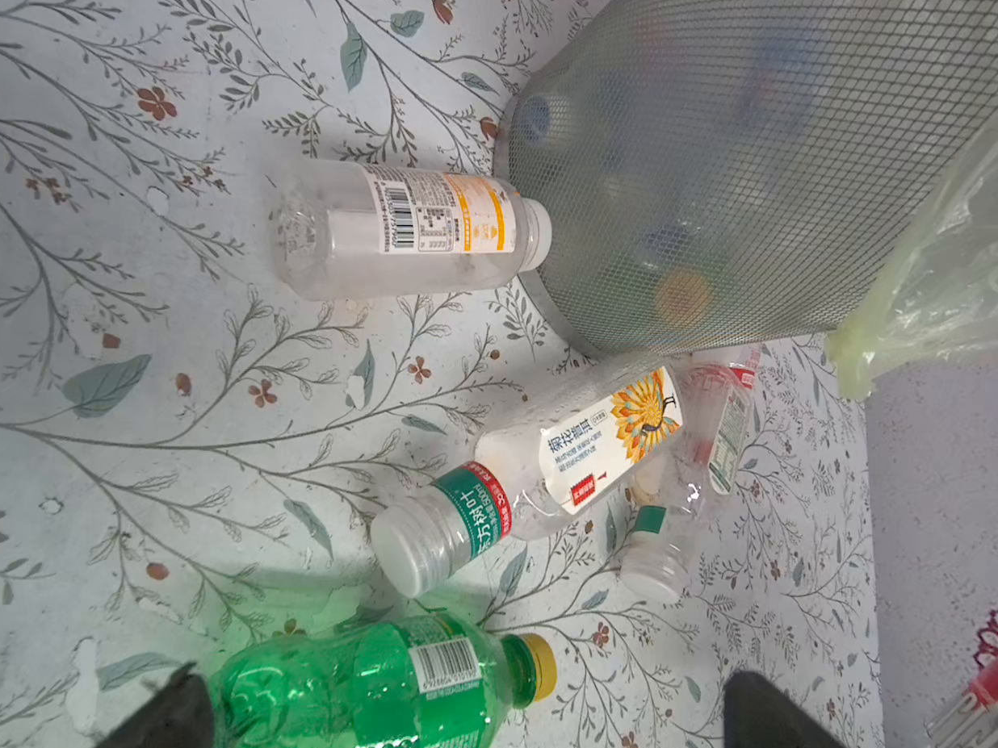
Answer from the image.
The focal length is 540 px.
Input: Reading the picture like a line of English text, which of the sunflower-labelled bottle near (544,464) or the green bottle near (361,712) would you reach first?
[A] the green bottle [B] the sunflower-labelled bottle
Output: A
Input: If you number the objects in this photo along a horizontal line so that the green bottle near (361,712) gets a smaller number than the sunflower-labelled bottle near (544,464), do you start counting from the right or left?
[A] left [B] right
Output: A
